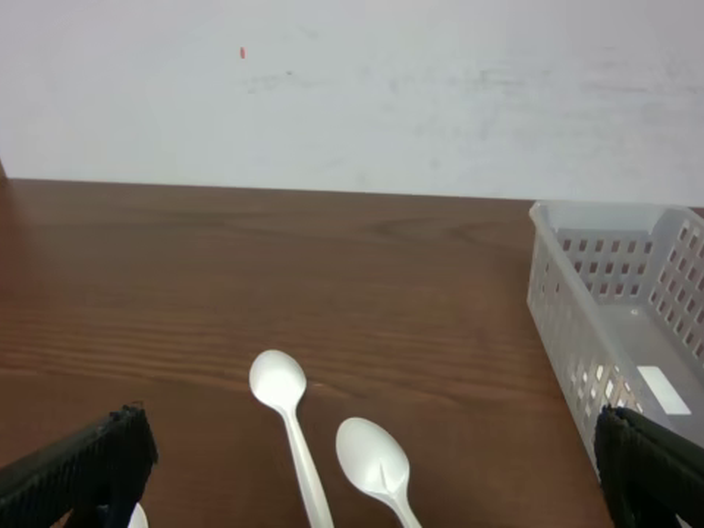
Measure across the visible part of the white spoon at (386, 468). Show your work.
Physical size ≈ 3.2 cm
Endpoints: (363, 492), (403, 452)
Size in pixels = √((403 - 363)² + (492 - 452)²) = 57 px
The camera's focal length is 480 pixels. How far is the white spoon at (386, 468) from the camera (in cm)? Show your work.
Depth = focal length × physical size / size in pixels = 480 × 3.2 / 57 = 26.9 cm
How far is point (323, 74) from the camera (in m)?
0.540
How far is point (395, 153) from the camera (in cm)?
58.5
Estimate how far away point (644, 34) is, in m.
0.493
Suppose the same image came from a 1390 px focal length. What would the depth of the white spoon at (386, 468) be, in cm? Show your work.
Depth = focal length × physical size / size in pixels = 1390 × 3.2 / 57 = 78.0 cm
